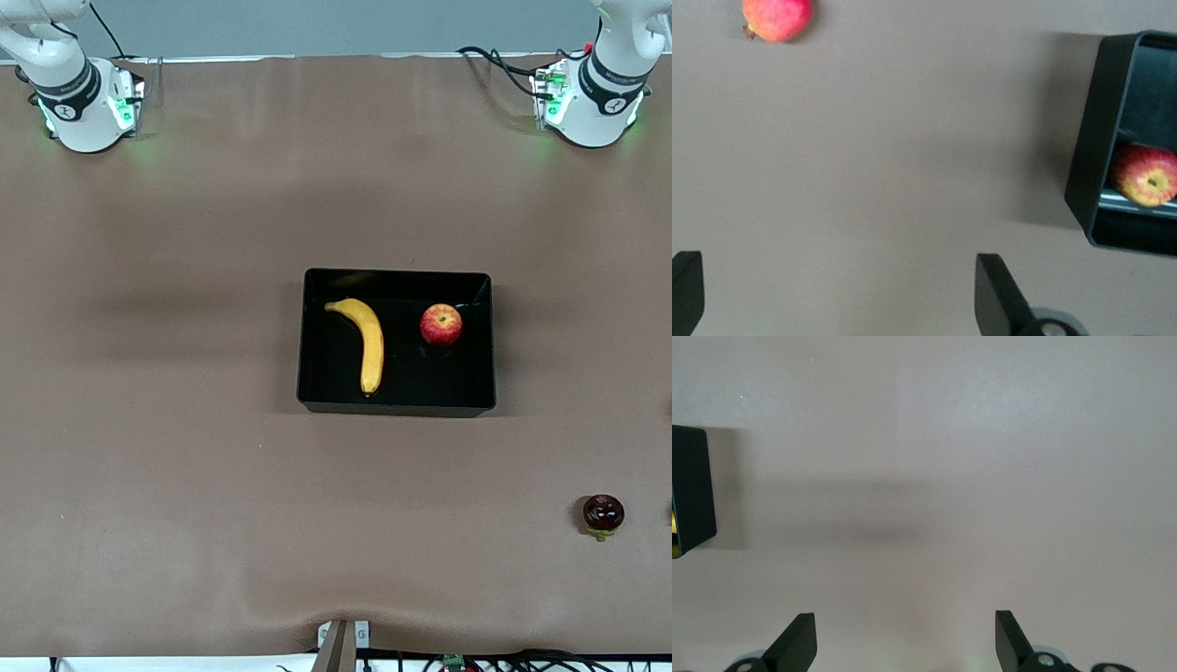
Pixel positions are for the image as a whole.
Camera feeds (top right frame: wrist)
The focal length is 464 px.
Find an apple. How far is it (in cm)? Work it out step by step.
Pixel: (1150, 175)
Endpoints: (1138, 204), (1157, 148)
Size in the image = √((1157 − 1138)² + (204 − 148)²) = 59 px
Actual size ≈ 6.9 cm
Depth = focal length × actual size / size in the image = 464 × 6.9 / 59 = 54.3 cm
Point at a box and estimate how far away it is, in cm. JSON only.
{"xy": [1097, 133], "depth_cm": 52.5}
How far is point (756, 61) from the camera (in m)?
0.59
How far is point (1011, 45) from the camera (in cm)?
57.2
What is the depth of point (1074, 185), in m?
0.57
